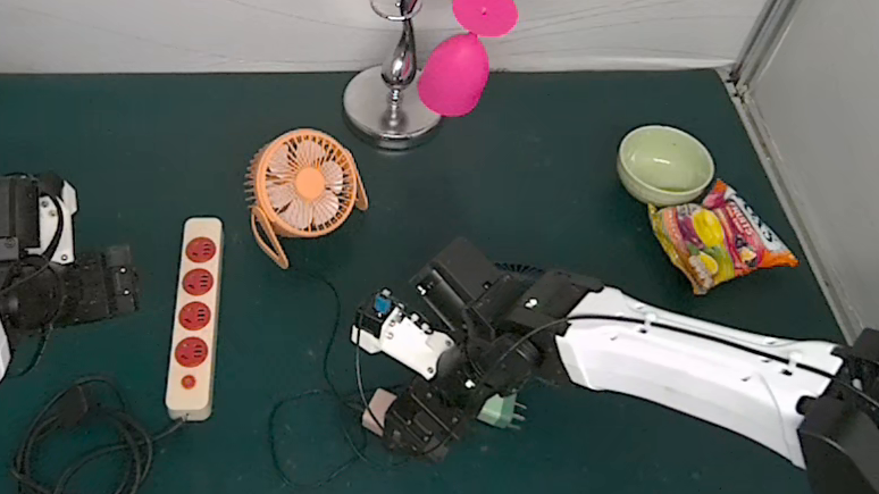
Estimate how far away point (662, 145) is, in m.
1.09
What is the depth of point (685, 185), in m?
1.06
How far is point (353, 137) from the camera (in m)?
1.17
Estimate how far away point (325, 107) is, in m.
1.19
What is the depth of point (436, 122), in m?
1.17
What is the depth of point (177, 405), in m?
0.89
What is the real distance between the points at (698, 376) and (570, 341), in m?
0.10
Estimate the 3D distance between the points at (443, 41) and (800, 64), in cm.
56.6
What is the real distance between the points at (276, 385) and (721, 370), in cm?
52.4
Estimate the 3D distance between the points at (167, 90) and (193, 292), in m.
0.36
